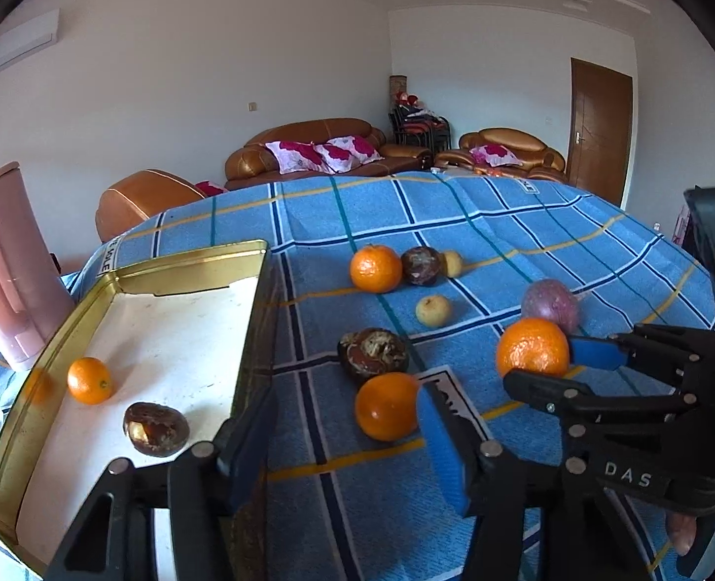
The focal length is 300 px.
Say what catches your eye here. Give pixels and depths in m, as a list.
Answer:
- counter (503, 234): 0.349 m
- dark fruit (157, 428): 0.120 m
- gold tray (193, 268): 0.265 m

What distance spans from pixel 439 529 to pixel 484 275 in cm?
24.0

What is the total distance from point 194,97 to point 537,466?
2.827 metres

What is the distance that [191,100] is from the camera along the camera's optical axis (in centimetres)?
185.4

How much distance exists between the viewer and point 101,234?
1349 millimetres

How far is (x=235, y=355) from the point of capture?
20.5 cm

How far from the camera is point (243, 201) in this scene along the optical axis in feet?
1.146

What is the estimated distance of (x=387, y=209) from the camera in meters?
0.351

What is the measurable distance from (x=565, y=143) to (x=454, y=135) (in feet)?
5.187

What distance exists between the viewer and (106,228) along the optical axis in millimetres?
1226

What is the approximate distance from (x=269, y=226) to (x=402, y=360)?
231 mm

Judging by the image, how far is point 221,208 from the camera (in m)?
0.341

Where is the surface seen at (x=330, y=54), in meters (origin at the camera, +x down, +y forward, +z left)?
(-2.788, 2.732, 0.278)

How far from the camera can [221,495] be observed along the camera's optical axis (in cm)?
5.7

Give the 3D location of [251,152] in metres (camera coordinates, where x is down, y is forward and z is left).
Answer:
(-1.179, 2.237, 0.875)

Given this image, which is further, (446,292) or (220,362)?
(446,292)

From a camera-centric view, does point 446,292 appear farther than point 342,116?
No
